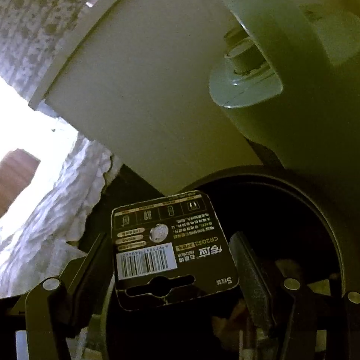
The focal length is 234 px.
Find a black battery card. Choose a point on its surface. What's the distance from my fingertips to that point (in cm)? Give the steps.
Where the fingertips would meet: at (171, 246), depth ~ 12.9 cm
Black battery card: at (167, 251), depth ~ 11.1 cm
Forward = object depth - fingertip depth = 11.1 - 12.9 = -1.8 cm
Right of the fingertips ~ -0.2 cm
Down from the fingertips ~ -0.3 cm
Straight-line distance = sqrt(forward**2 + right**2 + down**2) = sqrt((-1.8)**2 + (-0.2)**2 + (-0.3)**2) = 1.8 cm
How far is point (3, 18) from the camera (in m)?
1.222
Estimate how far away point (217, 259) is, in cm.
10.6
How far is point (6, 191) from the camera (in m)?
2.187
